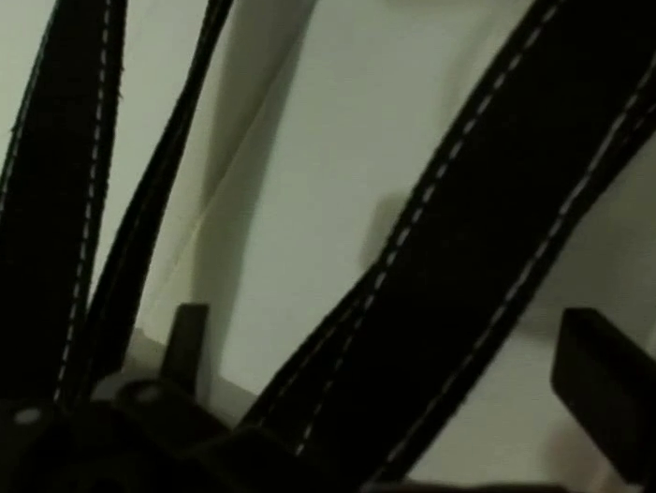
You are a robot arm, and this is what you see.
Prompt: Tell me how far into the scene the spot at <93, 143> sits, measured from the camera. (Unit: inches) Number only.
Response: 6.8

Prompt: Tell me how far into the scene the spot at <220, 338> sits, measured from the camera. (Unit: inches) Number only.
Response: 10.0

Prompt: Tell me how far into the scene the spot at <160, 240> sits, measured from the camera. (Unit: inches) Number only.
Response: 11.0

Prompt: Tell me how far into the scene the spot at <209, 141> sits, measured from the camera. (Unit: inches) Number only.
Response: 11.3

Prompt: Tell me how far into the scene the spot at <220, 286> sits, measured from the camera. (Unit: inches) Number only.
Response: 10.3

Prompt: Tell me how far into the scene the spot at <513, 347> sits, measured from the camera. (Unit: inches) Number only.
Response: 8.8

